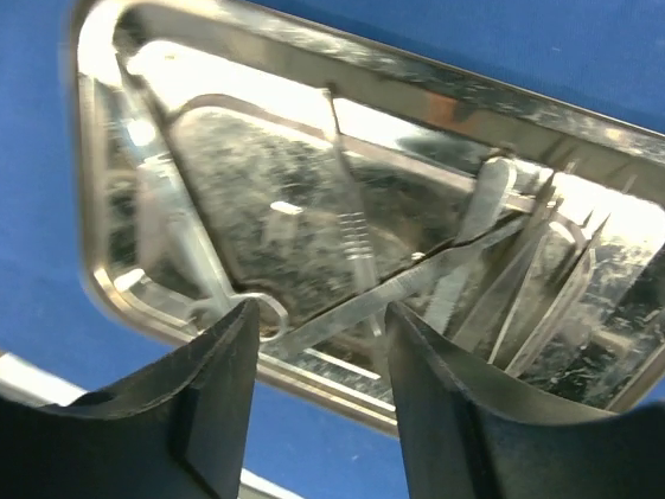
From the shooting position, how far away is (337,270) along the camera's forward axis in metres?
0.20

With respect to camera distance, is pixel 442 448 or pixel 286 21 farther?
pixel 286 21

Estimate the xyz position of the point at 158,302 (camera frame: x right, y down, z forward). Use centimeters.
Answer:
(-8.9, 2.7, 23.5)

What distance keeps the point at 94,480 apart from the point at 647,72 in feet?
0.53

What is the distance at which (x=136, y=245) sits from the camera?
0.22m

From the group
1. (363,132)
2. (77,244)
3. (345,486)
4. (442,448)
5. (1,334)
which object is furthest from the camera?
(1,334)

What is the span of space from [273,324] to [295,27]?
128mm

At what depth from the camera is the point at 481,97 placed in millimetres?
148

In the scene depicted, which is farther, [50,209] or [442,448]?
[50,209]

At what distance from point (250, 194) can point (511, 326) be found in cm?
11.7

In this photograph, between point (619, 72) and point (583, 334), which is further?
point (583, 334)

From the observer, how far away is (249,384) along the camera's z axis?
0.425 feet

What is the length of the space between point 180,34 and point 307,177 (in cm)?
6.8

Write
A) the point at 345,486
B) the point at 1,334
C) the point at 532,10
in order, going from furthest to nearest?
the point at 1,334, the point at 345,486, the point at 532,10

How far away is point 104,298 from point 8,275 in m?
0.07

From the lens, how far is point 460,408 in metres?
0.07

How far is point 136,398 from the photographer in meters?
0.07

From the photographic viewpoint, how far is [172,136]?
0.618 feet

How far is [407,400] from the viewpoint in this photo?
0.374 ft

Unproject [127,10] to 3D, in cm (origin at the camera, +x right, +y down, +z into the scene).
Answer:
(-7.3, -8.6, 16.5)

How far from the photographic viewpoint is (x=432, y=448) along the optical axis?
88 mm

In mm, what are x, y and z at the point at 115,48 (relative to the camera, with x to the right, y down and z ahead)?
(-82, -76, 174)

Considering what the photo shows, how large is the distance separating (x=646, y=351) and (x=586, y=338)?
20 mm
